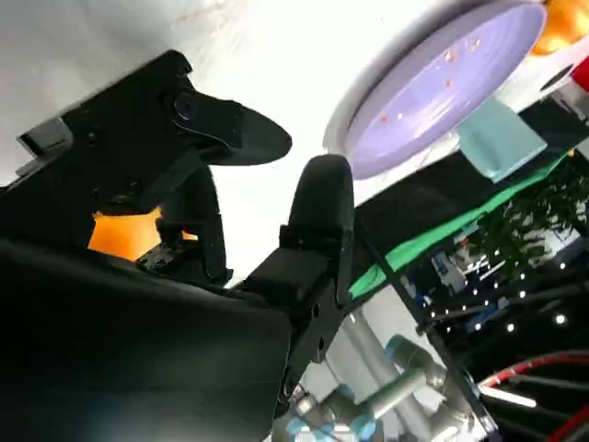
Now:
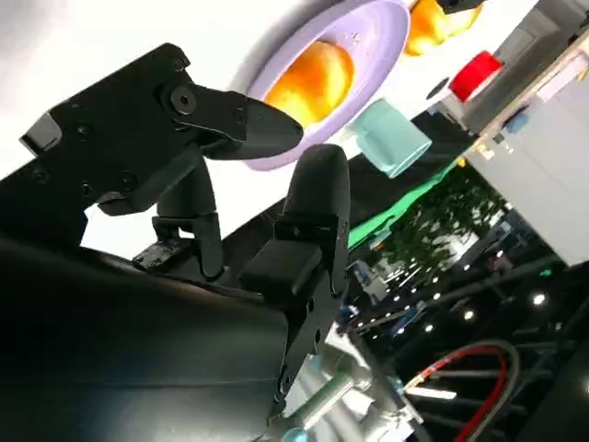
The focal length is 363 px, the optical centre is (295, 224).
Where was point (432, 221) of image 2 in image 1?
[524, 213]
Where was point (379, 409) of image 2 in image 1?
[450, 408]
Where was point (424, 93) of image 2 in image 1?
[540, 85]
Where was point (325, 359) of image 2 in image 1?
[399, 352]
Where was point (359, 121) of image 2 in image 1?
[464, 123]
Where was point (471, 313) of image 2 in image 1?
[563, 317]
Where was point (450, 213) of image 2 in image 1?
[547, 205]
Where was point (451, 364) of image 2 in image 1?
[535, 369]
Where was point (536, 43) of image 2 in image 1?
out of view
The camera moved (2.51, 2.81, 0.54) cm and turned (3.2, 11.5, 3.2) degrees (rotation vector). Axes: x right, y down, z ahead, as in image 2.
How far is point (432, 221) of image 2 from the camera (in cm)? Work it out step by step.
Match in image 1: (524, 213)
Lens distortion: small
Corrected for the turn = (524, 213) rotated by (-3.2, -11.5, -3.2) degrees = (432, 224)
Disparity in y = 224 − 221 = 3 px, too small to triangulate
Estimated depth ≈ 409.1 cm
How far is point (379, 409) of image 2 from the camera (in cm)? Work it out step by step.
Match in image 1: (450, 408)
Lens distortion: small
Corrected for the turn = (450, 408) rotated by (-3.2, -11.5, -3.2) degrees = (383, 414)
Disparity in y = 414 − 409 = 5 px, too small to triangulate
Estimated depth ≈ 157.9 cm
